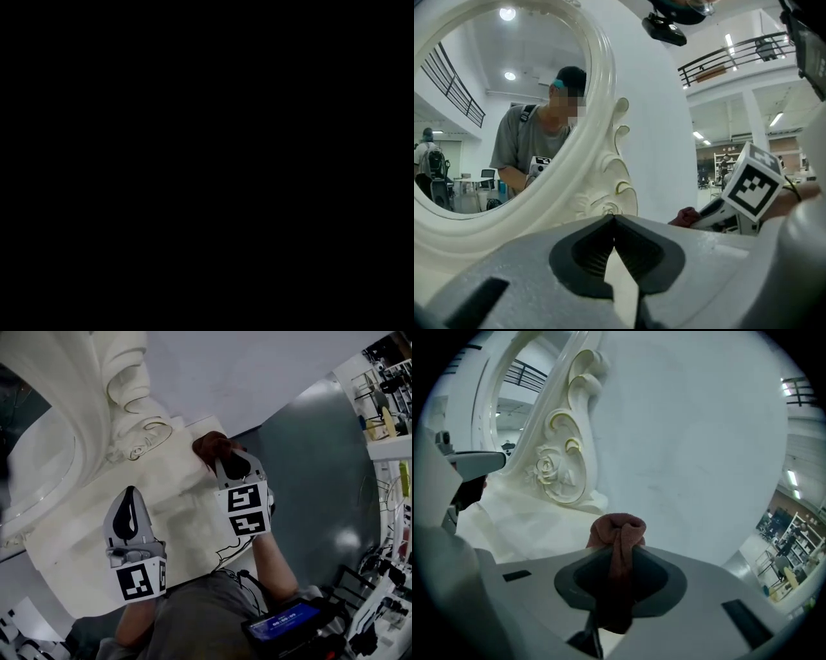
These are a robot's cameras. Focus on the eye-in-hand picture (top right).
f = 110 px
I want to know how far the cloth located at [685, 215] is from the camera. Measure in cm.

21.4

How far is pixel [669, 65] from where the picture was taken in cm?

58.8

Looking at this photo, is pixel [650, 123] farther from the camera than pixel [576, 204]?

Yep

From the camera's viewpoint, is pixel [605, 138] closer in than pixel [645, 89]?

Yep

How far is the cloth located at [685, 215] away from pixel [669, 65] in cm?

91.1

